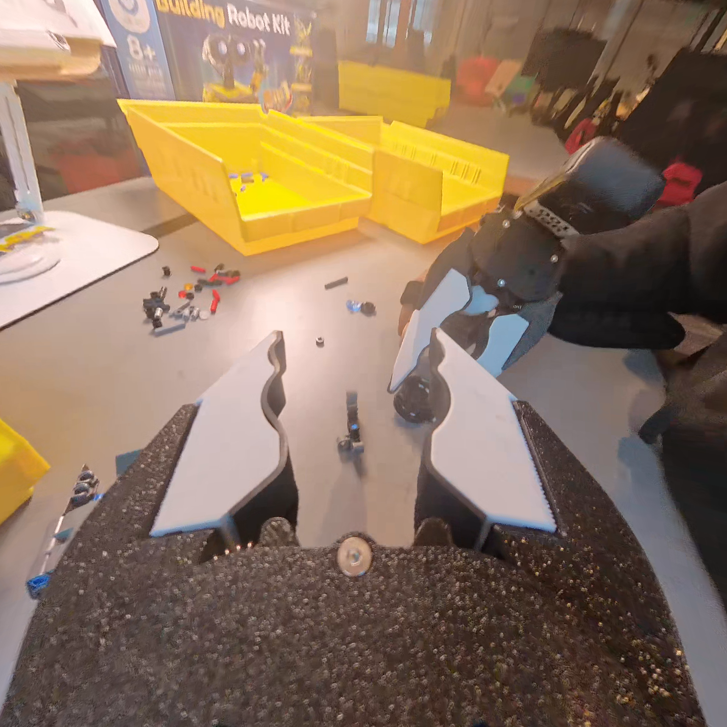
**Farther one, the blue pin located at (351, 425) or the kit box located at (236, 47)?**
the kit box

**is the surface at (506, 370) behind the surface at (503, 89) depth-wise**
no

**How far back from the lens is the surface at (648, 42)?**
3.562 meters

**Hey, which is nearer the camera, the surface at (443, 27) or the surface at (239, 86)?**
the surface at (239, 86)

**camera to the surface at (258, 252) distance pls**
0.374 meters

